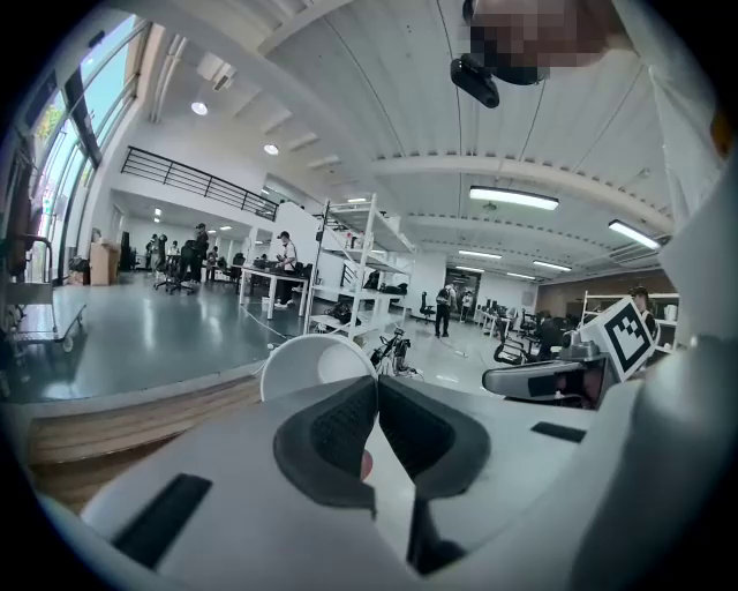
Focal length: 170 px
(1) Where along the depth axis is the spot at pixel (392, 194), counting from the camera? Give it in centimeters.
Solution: 305 centimeters
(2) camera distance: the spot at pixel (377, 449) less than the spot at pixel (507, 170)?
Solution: yes
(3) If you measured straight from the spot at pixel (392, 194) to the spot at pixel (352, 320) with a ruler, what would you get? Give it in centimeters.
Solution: 265 centimeters
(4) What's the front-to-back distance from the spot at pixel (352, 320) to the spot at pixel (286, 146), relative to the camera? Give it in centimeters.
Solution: 326 centimeters
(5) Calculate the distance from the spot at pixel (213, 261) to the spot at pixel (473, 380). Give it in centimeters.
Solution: 739 centimeters
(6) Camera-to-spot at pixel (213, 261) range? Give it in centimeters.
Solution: 445 centimeters
